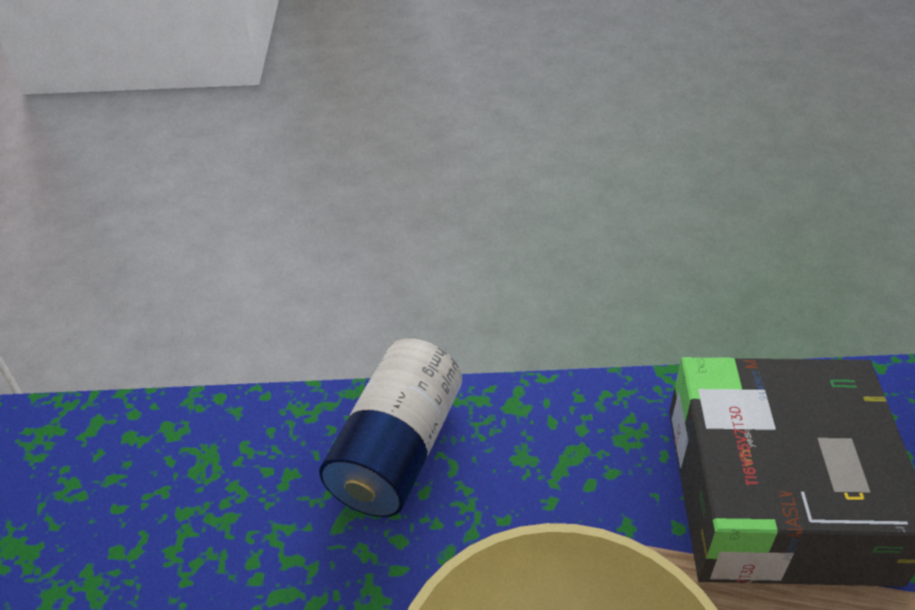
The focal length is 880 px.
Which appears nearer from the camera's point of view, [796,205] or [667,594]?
[667,594]

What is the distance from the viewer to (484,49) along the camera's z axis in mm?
2233

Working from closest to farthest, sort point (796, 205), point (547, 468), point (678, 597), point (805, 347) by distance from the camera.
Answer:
point (678, 597) → point (547, 468) → point (805, 347) → point (796, 205)

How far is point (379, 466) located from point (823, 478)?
0.148m

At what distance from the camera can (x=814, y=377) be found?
1.058ft

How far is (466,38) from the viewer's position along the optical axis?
227.4cm

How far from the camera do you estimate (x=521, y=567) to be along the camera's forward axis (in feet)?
0.938

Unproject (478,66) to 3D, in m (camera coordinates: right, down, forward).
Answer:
(0.053, -0.588, 2.173)

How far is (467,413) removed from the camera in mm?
358

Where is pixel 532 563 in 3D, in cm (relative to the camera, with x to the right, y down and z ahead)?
(2.4, 8.4, 28.6)

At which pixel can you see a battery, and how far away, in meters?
[392,429], 0.313 meters

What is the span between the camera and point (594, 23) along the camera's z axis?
231.7 centimetres

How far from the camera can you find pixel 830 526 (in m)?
0.279

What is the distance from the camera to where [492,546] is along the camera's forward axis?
278mm

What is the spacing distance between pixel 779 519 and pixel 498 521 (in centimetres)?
9.7

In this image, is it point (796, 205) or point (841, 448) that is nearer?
point (841, 448)

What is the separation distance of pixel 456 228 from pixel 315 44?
83.3cm

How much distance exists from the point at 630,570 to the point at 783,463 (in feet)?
0.213
